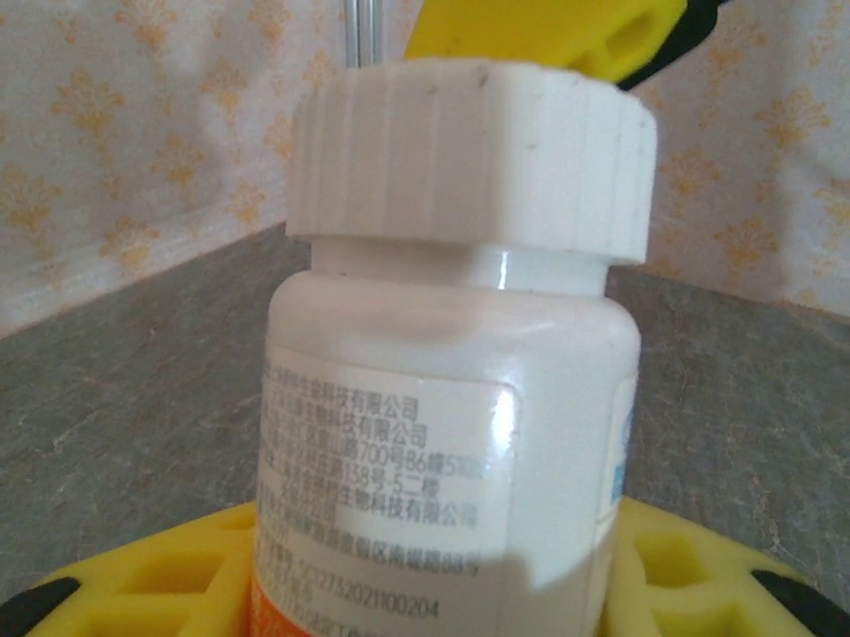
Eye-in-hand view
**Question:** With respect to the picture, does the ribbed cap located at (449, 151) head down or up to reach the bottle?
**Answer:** down

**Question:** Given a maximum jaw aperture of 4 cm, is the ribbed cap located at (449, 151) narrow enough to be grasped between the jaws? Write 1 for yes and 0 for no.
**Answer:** 1

